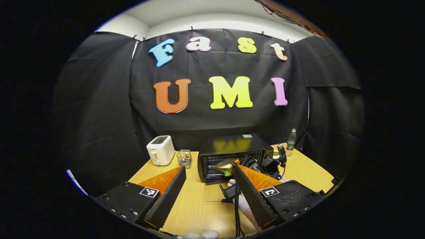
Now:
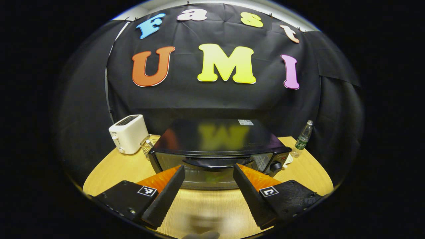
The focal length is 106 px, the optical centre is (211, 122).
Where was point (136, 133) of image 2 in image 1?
[169, 150]
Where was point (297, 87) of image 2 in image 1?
[285, 103]
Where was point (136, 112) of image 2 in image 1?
[162, 133]
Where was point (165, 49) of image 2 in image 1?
[182, 81]
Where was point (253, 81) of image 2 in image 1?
[251, 105]
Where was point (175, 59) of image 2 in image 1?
[192, 90]
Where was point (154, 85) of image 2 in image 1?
[177, 112]
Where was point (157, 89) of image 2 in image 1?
[179, 115]
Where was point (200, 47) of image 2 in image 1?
[209, 80]
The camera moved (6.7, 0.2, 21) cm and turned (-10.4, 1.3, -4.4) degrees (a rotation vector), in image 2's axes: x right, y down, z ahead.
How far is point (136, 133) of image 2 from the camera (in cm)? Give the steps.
Same point in image 1: (169, 150)
Lens distortion: too large to triangulate
Estimated depth ≈ 41.0 cm
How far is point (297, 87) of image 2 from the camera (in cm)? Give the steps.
Same point in image 1: (285, 103)
Lens distortion: too large to triangulate
Estimated depth ≈ 50.4 cm
